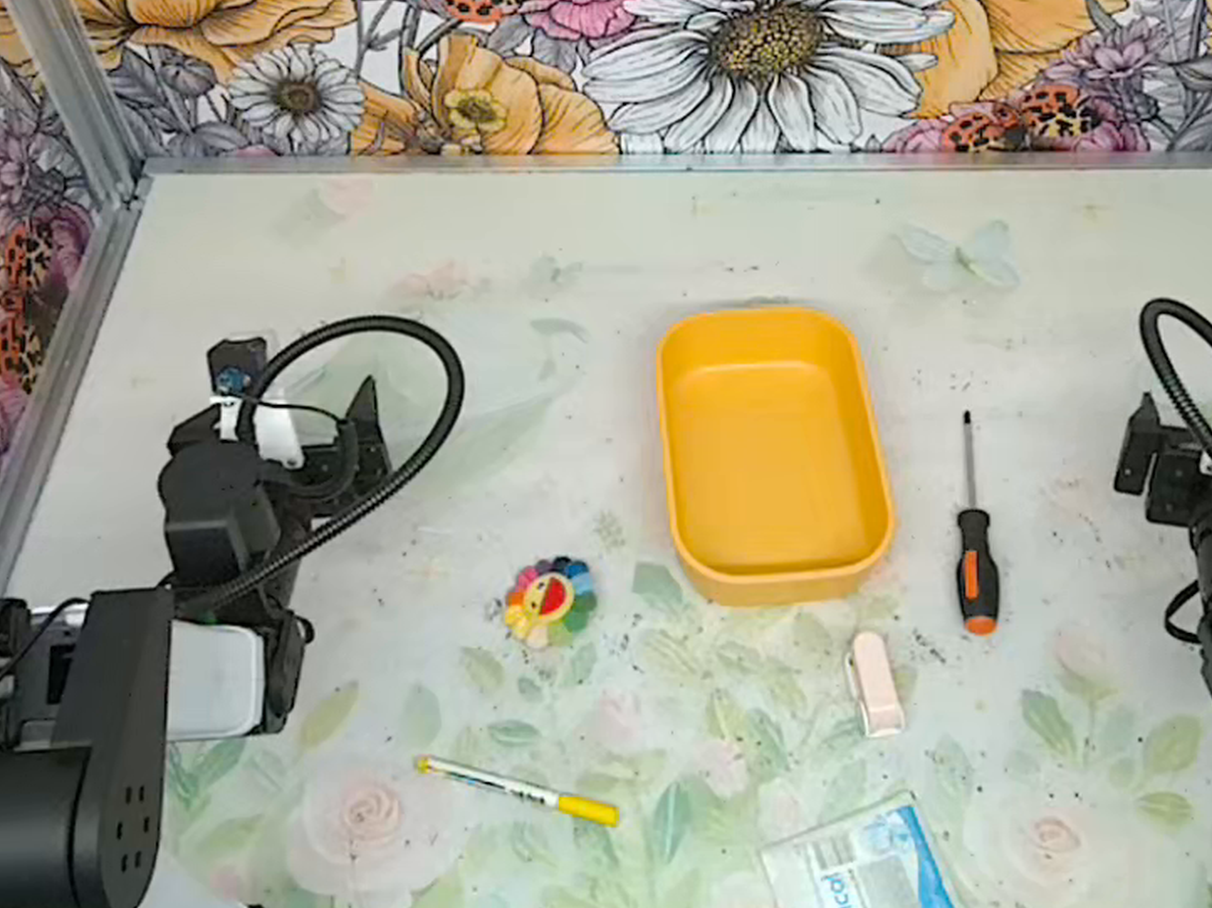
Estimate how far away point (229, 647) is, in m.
0.670
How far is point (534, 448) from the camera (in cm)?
103.0
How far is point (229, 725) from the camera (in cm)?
66.9
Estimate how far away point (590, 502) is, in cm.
99.9
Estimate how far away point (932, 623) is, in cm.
94.0
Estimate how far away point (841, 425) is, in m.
1.043
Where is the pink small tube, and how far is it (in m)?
(875, 682), 0.881 m
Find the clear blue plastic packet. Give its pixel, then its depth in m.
(861, 893), 0.812 m
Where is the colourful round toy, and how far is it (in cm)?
(549, 603), 93.0 cm
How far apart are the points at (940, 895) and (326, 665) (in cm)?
44.7
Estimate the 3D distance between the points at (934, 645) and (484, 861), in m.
0.346
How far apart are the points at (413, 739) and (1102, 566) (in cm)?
52.3
